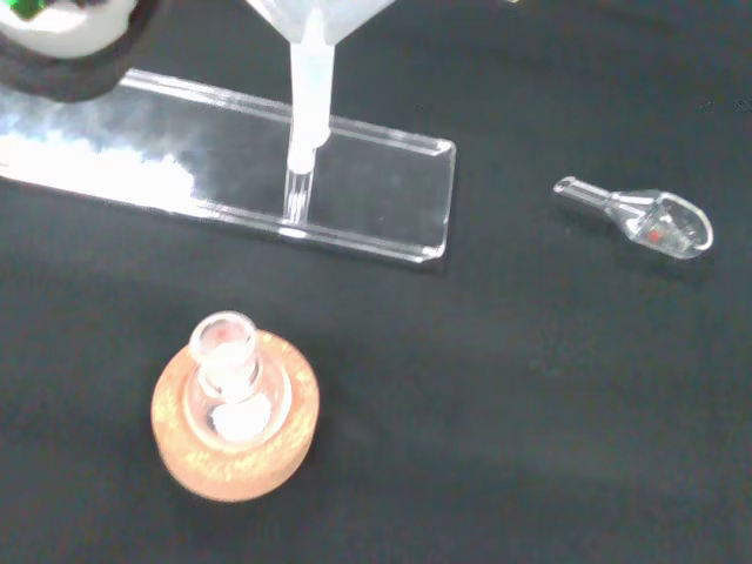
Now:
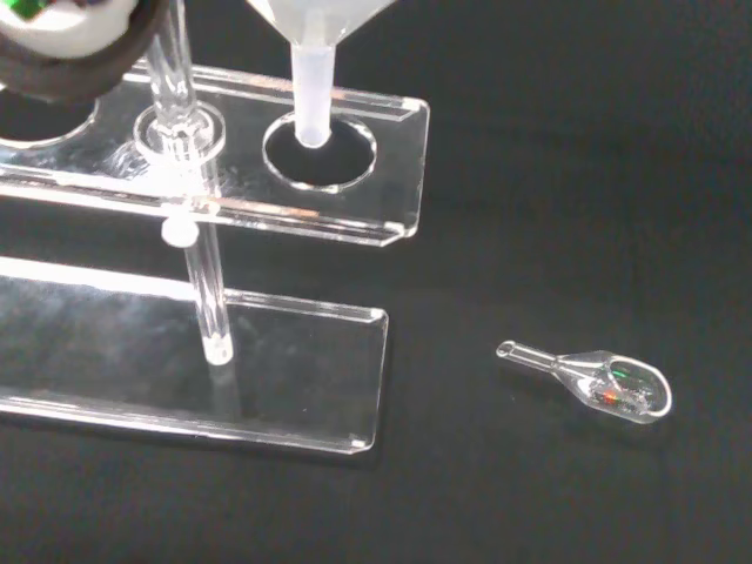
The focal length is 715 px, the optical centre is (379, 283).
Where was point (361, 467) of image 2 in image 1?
[429, 272]
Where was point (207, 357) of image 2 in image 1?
[289, 166]
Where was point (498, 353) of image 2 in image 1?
[556, 188]
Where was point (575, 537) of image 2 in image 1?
[619, 345]
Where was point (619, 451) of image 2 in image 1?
[661, 281]
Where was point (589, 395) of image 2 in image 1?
[635, 232]
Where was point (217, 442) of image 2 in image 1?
[298, 241]
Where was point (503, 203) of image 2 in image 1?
[562, 63]
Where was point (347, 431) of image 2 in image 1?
[417, 242]
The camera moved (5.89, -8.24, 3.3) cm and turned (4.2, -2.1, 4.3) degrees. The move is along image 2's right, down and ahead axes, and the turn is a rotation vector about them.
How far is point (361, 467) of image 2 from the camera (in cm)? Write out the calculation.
In image 1: (429, 272)
Lens distortion: small
With the camera's turn undone = (429, 272) rotated by (-4.2, 2.1, -4.3) degrees = (456, 320)
Shift in y = 320 - 467 = -147 px
Pixels from centre = 320 - 283 = 37 px
Depth = (focal length · move down - pixels from centre · move ahead) / shift = (715 · (-8.24) - 37 · 3.3) / (-147) = (-5891.6 - 122.1) / (-147) = -6013.7 / (-147) = 40.9 cm
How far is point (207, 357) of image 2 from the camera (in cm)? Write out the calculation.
In image 1: (289, 166)
Lens distortion: small
With the camera's turn undone = (289, 166) rotated by (-4.2, 2.1, -4.3) degrees = (310, 226)
Shift in y = 226 - 357 = -131 px
Pixels from centre = 226 - 283 = -57 px
Depth = (focal length · move down - pixels from centre · move ahead) / shift = (715 · (-8.24) - (-57) · 3.3) / (-131) = (-5891.6 - (-188.1)) / (-131) = -5703.5 / (-131) = 43.5 cm
